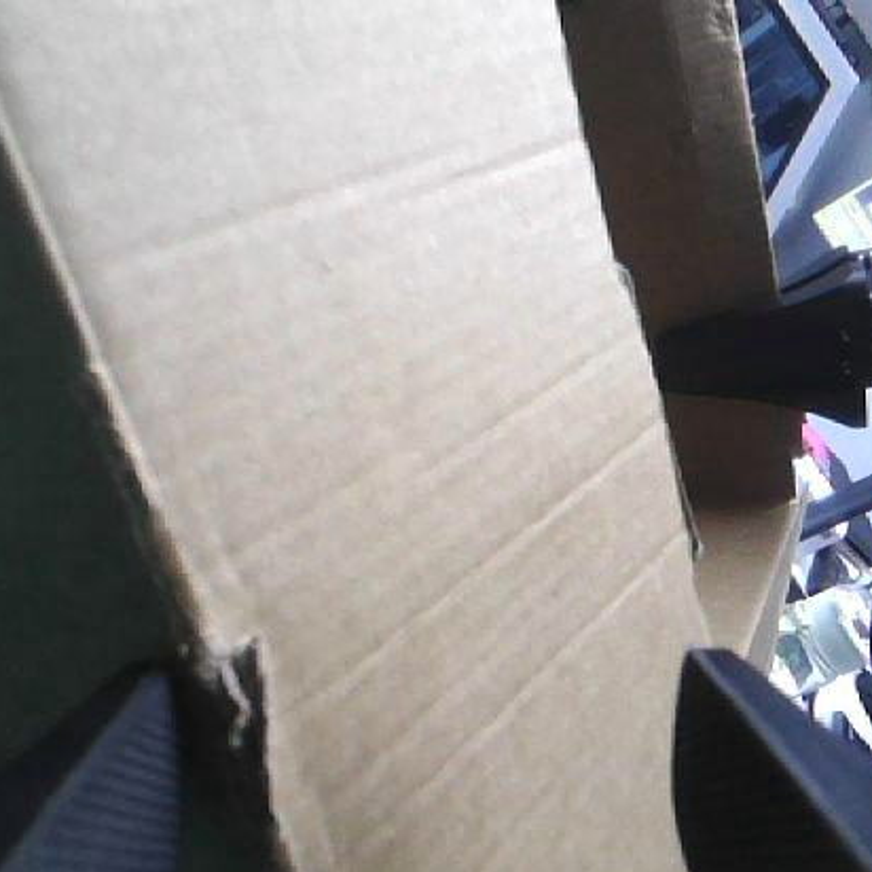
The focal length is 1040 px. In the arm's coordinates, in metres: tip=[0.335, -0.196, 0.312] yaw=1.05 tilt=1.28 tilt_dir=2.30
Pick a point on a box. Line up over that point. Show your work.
Box: at (197, 337)
Where the gripper would land: (341, 780)
Offset right in the image ≈ -0.042 m
Offset up in the image ≈ 0.030 m
Image right, in the arm's axes = (cos(yaw), sin(yaw)) = (cos(1.05), sin(1.05)) = (0.498, 0.867)
Image up, in the arm's axes = (-sin(yaw), cos(yaw)) = (-0.867, 0.498)
Move = offset right × image right + offset up × image up = -0.042 × (0.498, 0.867) + 0.030 × (-0.867, 0.498) = (-0.047, -0.021) m
New position = tip + move = (0.335, -0.196) + (-0.047, -0.021) = (0.288, -0.217) m
Distance to move = √((-0.047)² + (-0.021)²) = 0.051 m
Lined up to begin with (within 0.02 m)? 0.051 ≥ 0.02, so no
